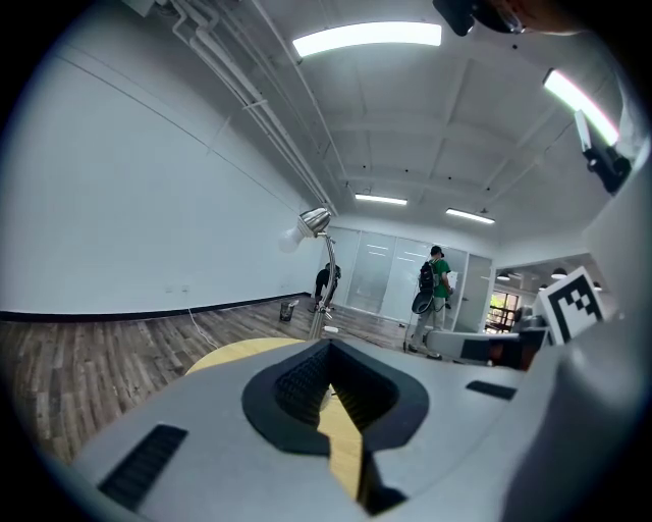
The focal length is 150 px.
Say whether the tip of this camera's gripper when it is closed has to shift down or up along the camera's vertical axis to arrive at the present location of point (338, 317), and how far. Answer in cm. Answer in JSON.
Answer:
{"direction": "down", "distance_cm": 119.2}

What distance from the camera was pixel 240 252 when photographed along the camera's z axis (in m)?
2.387

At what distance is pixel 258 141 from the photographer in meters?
2.100

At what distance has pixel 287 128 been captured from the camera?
232.5cm

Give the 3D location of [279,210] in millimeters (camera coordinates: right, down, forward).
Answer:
(-1037, -1109, 3089)

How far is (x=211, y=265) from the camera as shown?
6.279 ft

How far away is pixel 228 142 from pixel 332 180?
2761 mm

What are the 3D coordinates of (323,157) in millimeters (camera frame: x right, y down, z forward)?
(-114, -2411, 3116)

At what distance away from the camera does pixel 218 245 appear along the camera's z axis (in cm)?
197.4

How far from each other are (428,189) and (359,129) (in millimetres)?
2435

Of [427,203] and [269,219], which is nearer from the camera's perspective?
[269,219]

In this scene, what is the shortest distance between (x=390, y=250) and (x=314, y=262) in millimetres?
2440

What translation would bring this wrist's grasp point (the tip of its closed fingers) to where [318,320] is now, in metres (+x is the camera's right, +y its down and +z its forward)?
(-0.030, 0.075, 0.215)

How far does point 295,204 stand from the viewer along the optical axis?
3.563 m

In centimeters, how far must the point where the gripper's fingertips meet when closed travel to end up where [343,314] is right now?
378.7

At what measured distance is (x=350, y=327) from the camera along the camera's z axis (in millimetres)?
2862

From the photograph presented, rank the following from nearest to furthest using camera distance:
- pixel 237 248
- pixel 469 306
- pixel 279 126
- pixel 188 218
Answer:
pixel 188 218, pixel 279 126, pixel 237 248, pixel 469 306

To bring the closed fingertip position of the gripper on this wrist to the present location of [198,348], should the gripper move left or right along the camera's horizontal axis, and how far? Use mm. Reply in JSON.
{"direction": "left", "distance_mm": 1296}

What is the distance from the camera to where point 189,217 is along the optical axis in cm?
149.6

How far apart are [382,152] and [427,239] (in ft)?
8.907

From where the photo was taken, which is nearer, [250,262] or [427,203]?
[250,262]

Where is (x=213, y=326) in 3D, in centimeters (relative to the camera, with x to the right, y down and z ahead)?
(-146.2, 81.8, 160.2)

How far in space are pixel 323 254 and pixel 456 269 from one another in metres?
4.144

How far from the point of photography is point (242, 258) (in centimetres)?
245.0

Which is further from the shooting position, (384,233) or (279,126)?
(384,233)

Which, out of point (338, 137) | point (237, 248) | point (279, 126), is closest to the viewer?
point (279, 126)

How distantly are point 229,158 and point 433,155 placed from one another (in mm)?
3804
